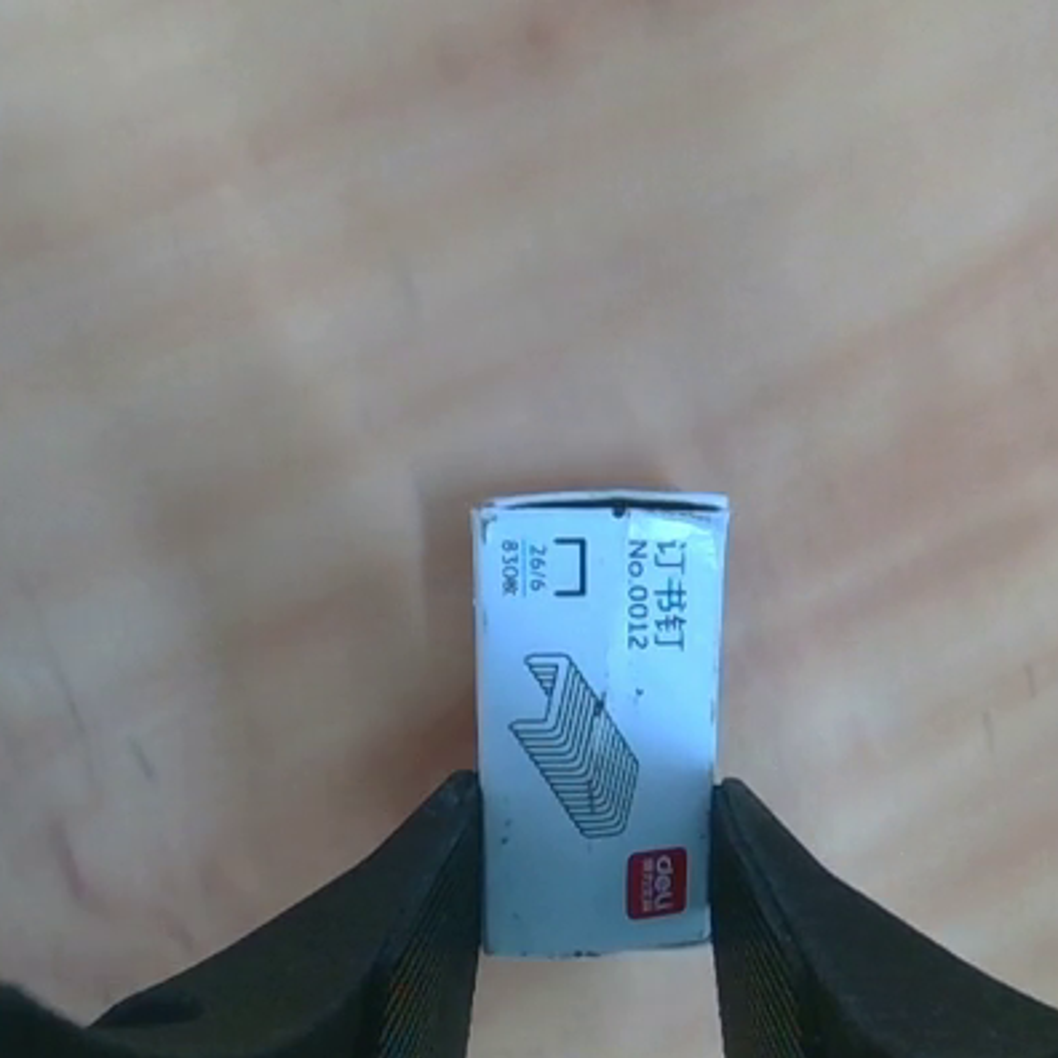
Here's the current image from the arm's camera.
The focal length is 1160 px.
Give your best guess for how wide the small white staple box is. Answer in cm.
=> 2.8 cm
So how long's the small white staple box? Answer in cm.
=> 5.4 cm
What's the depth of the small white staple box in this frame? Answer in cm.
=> 13.1 cm
